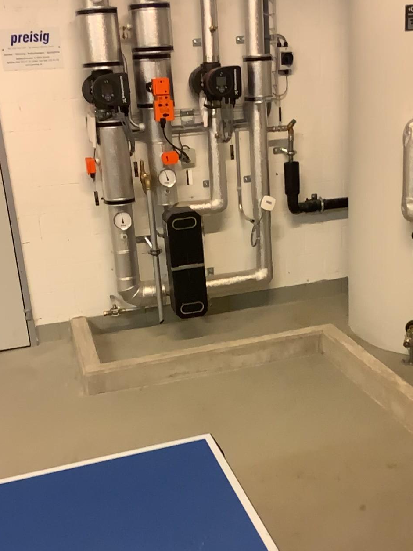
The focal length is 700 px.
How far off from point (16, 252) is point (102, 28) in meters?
1.28

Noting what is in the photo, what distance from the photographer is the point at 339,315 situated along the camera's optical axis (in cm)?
415

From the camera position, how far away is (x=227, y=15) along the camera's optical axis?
3786mm

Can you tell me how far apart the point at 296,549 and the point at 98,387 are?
1461 millimetres

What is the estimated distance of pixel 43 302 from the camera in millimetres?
4076

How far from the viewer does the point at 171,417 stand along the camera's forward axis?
3.14 m

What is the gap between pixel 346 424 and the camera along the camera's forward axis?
298 centimetres

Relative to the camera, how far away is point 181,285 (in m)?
3.82

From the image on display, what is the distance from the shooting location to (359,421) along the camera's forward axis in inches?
118

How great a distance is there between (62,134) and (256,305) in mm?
1507

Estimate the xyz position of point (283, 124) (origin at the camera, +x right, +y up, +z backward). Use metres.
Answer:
(0.45, 0.89, -4.11)

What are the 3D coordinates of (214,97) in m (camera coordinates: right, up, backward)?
(0.04, 0.97, -3.84)

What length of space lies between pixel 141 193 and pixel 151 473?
2606mm

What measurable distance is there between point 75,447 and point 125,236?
137cm

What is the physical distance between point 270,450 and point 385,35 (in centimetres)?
196

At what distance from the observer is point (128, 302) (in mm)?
4090

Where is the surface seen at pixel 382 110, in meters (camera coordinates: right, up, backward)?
(0.85, 0.79, -3.36)

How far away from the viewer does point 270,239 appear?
14.2ft
